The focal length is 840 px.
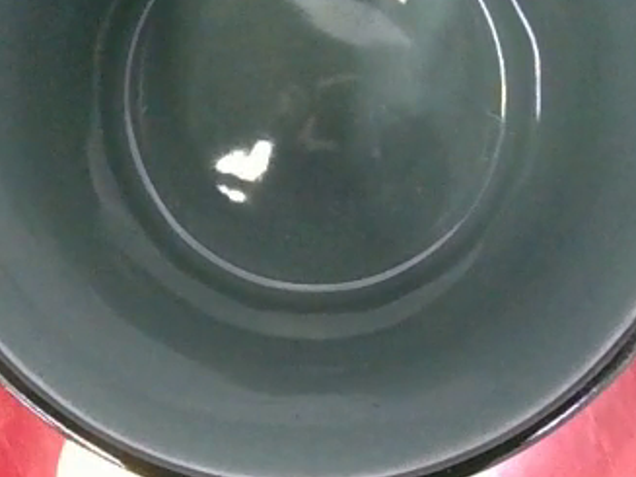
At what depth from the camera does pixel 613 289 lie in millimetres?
93

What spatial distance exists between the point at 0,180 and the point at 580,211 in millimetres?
72

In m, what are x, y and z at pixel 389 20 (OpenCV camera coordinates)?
(0.010, -0.031, 0.123)

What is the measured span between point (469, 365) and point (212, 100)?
0.055 m

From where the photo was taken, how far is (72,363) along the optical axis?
0.098 meters

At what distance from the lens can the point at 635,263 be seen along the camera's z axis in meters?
0.093

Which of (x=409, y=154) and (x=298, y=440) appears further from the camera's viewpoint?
(x=409, y=154)

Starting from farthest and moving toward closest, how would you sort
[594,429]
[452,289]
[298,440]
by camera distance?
1. [594,429]
2. [452,289]
3. [298,440]

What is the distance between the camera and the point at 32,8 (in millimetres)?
109

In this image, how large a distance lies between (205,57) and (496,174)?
46mm

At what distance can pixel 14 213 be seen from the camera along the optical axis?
10.5 cm

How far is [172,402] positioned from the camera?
0.330 ft

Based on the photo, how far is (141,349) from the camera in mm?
106

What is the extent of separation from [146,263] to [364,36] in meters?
0.046

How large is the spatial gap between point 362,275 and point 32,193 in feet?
0.158

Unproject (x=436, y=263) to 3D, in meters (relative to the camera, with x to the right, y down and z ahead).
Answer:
(0.018, 0.004, 0.124)

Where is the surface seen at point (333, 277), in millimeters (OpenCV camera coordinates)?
(2, 6, 127)

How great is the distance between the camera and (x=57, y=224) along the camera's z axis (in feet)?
0.363

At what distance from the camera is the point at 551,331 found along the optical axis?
0.318 ft

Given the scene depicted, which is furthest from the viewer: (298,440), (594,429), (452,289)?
(594,429)

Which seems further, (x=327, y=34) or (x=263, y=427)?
(x=327, y=34)

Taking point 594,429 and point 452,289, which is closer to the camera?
point 452,289

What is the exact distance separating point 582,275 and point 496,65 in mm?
37
